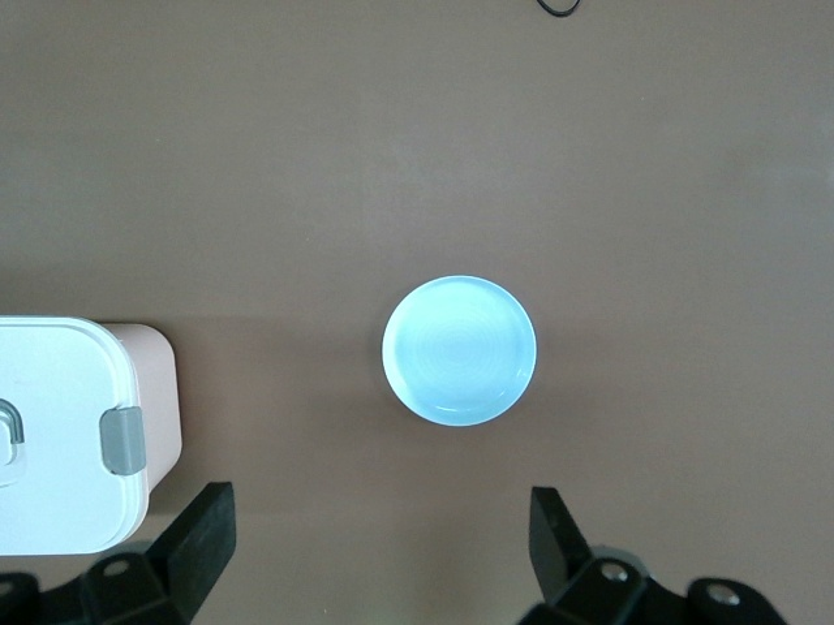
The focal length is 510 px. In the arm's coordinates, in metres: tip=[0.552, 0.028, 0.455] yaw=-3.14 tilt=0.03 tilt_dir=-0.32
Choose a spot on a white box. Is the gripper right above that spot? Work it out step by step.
White box: pixel (91, 436)
Spot straight below the gripper: (418, 324)
Error right in the picture ≈ -0.313 m
Error up in the picture ≈ -0.090 m
Picture right, in the arm's axes = (cos(yaw), sin(yaw)) = (cos(-3.14), sin(-3.14)) = (-1.000, -0.002)
Picture up, in the arm's axes = (-sin(yaw), cos(yaw)) = (0.002, -1.000)
Move = error right * picture right + error up * picture up = -0.313 * (-1.000, -0.002) + (-0.090) * (0.002, -1.000) = (0.313, 0.091) m
Goal = tip + move = (0.552, 0.028) + (0.313, 0.091) = (0.865, 0.119) m
Distance to move = sqrt(0.313^2 + 0.091^2) = 0.326 m
Lined up (within 0.02 m)? 0.326 >= 0.02, so no
